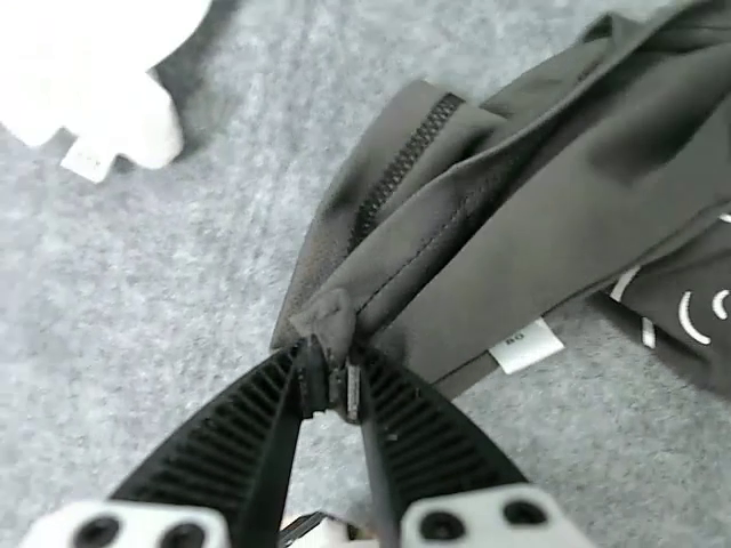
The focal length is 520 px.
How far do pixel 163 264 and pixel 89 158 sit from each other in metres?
0.045

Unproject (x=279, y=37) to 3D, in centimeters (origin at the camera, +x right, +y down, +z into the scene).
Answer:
(-2.5, -8.0, 18.1)

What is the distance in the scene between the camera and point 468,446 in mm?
90

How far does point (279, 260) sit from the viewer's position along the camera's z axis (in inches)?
7.69

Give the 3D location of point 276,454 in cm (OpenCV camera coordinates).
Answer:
(-1.4, 3.5, 9.8)

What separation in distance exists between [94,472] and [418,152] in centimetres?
18.3

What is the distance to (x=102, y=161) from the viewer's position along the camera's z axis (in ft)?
0.594

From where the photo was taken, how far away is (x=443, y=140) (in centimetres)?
17.0

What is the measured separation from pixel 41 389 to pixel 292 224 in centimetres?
12.3

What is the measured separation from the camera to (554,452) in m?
0.206

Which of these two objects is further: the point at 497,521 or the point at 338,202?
the point at 338,202

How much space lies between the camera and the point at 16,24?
179 millimetres

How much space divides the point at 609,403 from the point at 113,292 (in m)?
0.196

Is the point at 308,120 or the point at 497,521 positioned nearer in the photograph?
the point at 497,521

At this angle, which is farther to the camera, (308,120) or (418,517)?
(308,120)

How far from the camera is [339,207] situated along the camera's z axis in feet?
0.576

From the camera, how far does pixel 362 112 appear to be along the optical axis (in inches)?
7.25

